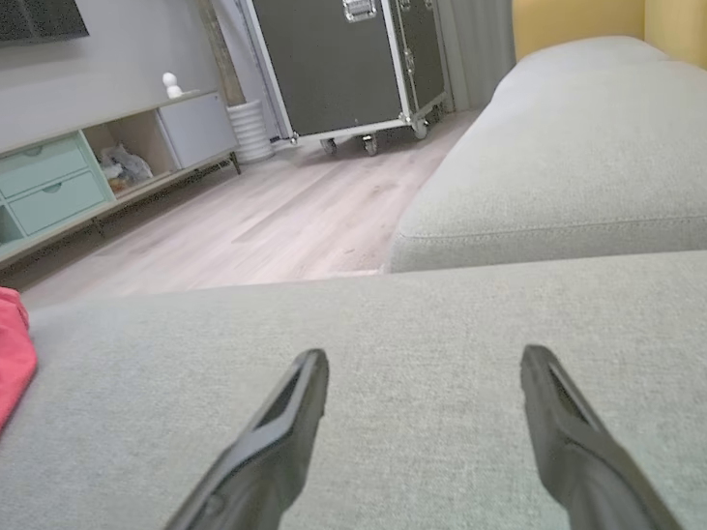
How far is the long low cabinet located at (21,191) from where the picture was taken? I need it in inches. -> I'd say 78.8 inches.
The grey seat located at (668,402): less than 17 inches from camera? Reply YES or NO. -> YES
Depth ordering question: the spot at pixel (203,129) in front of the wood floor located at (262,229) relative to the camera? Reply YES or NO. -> NO
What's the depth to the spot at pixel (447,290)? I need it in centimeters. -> Around 33.4 centimeters.
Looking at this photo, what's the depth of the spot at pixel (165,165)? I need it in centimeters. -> It's 273.9 centimeters away.
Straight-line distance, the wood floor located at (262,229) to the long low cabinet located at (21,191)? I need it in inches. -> Somewhere around 36.1 inches.
